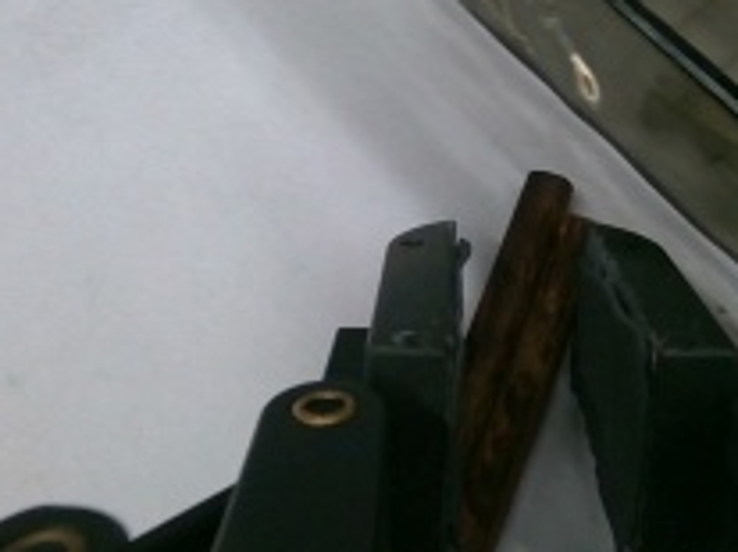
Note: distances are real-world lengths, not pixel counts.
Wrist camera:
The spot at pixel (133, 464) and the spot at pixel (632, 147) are nine centimetres apart.
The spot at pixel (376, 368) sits seven centimetres from the camera.
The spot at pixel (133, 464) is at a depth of eleven centimetres.
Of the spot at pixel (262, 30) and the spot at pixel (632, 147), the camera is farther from the spot at pixel (262, 30).
